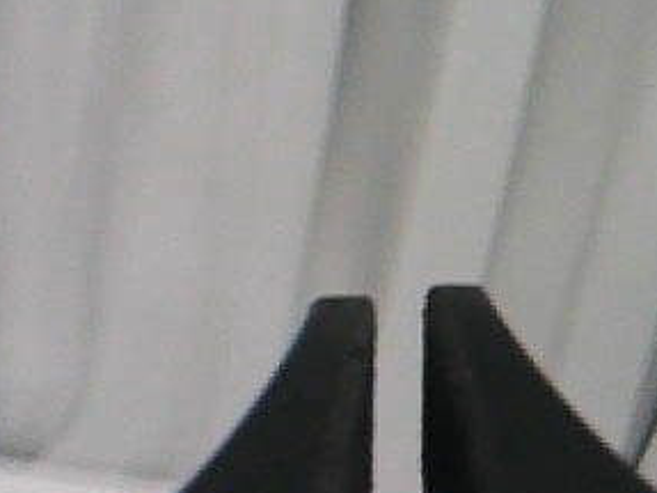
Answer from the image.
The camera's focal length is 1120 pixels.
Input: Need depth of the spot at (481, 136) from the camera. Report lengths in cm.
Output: 60.9 cm
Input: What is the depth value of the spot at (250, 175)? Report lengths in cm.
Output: 63.0 cm
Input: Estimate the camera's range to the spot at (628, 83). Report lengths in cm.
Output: 61.3 cm
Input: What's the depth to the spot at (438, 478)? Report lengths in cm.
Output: 11.2 cm
